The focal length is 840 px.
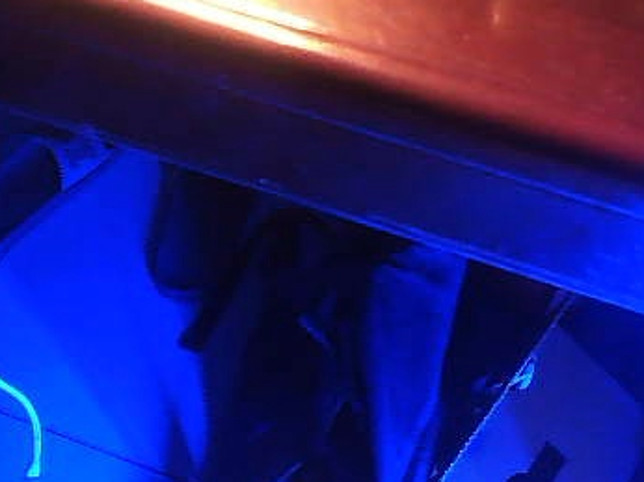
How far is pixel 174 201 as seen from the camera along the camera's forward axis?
114.5 centimetres

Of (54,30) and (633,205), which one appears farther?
(54,30)

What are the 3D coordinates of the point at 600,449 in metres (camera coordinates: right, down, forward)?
(0.264, 0.197, 0.801)

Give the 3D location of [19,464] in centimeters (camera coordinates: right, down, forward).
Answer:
(-32.3, 23.8, 95.9)

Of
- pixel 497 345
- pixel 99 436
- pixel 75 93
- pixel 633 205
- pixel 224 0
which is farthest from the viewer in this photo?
pixel 99 436

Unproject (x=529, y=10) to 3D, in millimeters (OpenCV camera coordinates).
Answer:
(64, -72, 254)

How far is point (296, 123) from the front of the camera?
9.89 inches

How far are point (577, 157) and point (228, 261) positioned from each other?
0.914m

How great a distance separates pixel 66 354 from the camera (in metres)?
1.038

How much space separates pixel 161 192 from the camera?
117.5 cm

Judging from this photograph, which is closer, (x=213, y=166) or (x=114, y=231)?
(x=213, y=166)

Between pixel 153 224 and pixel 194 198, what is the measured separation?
6.4 centimetres

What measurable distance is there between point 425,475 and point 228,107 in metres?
0.480

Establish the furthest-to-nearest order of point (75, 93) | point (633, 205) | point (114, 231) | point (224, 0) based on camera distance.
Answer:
point (114, 231) → point (75, 93) → point (224, 0) → point (633, 205)

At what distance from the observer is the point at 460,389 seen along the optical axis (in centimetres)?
72.3

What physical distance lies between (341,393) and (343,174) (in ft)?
1.493

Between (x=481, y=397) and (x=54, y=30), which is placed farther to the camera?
(x=481, y=397)

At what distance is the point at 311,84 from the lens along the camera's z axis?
0.240m

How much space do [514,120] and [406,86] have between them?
3.2cm

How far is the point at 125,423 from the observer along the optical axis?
3.258 ft

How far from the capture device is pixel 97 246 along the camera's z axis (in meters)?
1.129

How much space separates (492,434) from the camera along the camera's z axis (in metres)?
0.799
